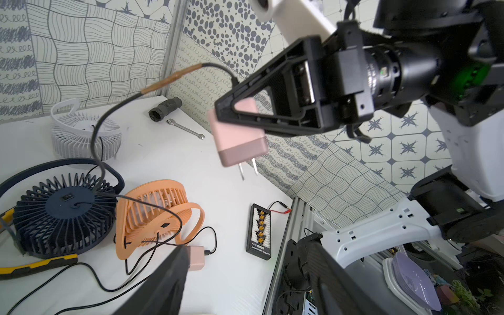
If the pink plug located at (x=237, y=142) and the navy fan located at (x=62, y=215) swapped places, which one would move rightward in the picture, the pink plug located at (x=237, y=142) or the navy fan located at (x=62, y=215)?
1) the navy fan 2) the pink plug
1) the navy fan

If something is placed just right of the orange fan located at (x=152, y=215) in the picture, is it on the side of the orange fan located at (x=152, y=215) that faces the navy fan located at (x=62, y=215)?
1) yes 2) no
2) no

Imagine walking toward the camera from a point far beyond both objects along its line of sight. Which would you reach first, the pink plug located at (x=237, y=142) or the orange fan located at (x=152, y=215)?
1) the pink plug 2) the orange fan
2) the orange fan

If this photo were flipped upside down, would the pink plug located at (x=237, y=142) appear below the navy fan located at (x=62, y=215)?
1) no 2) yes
2) yes

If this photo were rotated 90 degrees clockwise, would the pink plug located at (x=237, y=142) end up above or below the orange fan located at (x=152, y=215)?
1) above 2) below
2) below

